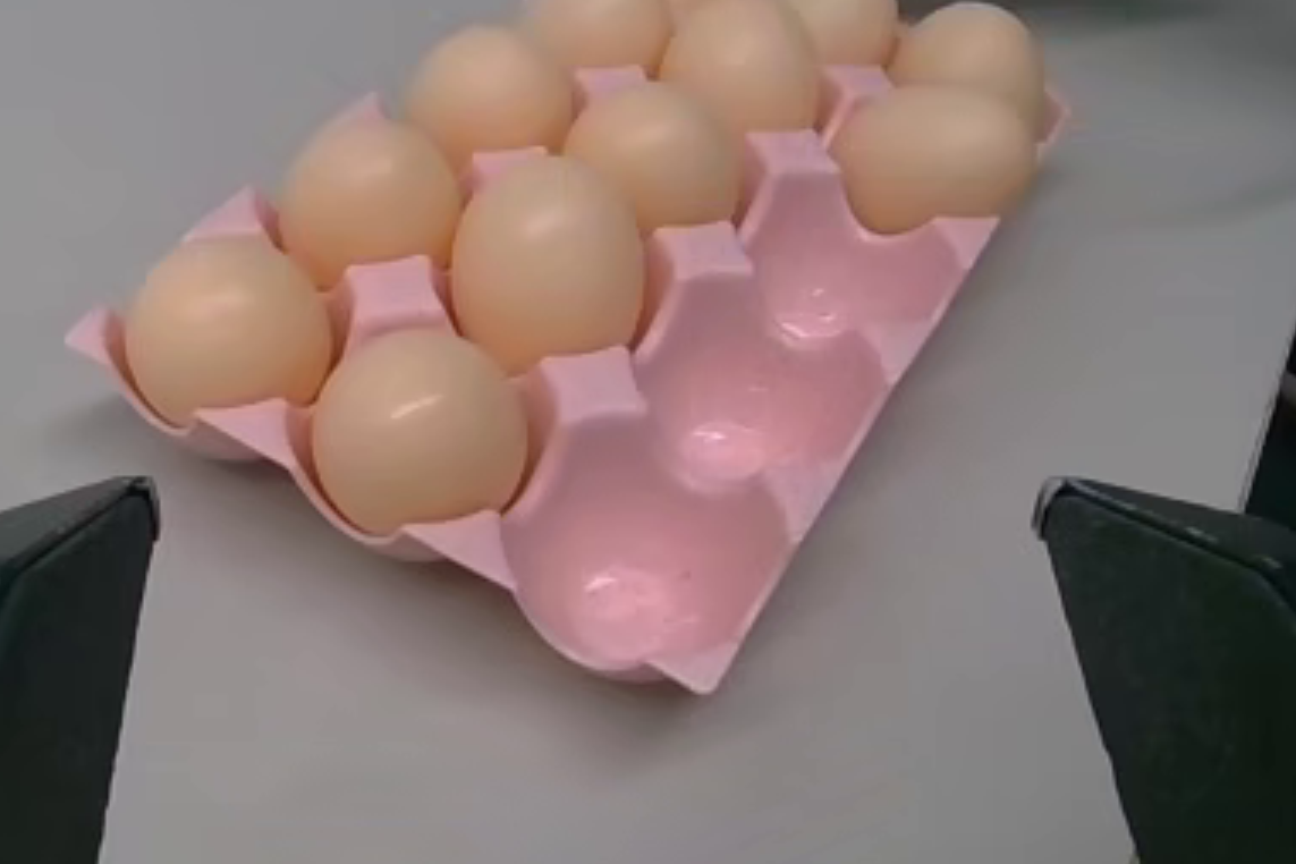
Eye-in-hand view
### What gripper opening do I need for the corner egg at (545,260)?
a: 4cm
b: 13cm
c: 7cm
a

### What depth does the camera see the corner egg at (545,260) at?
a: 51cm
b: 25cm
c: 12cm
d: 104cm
b

